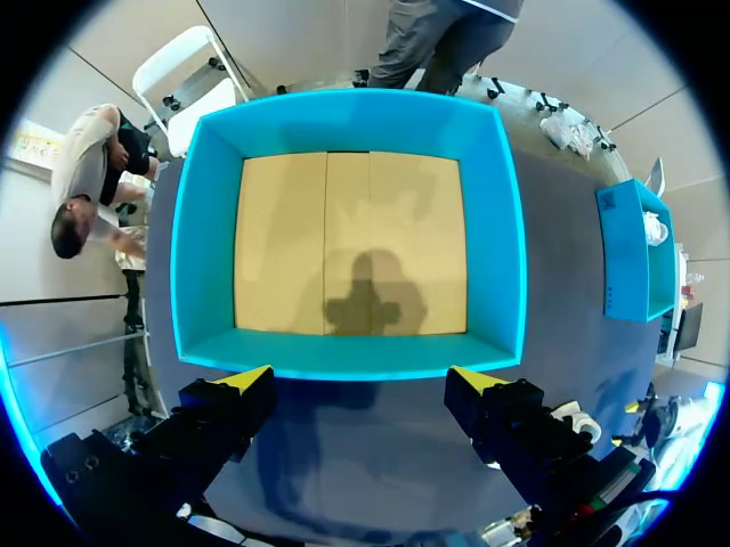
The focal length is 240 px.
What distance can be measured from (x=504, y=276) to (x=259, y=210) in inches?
13.63

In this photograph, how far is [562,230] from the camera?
1.141 ft

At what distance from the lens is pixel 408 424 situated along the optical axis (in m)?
0.343

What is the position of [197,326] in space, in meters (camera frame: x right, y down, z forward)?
(-0.198, 0.057, 0.238)

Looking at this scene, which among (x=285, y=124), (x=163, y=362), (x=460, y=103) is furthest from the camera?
(x=163, y=362)

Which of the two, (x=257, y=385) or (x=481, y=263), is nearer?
(x=257, y=385)

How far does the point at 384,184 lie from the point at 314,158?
11.7cm

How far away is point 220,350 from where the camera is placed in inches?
9.01

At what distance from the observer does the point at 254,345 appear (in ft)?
0.863

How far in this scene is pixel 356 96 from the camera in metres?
0.211

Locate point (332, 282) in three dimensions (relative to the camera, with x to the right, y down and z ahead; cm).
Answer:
(-4.2, 0.4, 33.7)

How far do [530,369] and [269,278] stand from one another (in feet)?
1.577

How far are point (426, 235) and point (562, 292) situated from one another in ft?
1.011

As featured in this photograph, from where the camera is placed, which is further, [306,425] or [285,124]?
[306,425]

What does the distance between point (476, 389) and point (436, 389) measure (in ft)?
1.000

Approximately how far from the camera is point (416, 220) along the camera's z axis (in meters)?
0.338

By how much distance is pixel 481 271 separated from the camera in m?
0.294

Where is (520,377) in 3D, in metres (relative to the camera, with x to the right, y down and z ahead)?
(0.289, 0.181, 0.346)

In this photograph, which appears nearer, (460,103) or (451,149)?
(460,103)

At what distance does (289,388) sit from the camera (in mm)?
341

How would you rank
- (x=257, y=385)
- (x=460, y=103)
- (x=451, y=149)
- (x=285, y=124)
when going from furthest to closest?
1. (x=451, y=149)
2. (x=285, y=124)
3. (x=460, y=103)
4. (x=257, y=385)

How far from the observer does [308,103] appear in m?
0.218

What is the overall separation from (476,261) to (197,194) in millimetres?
374
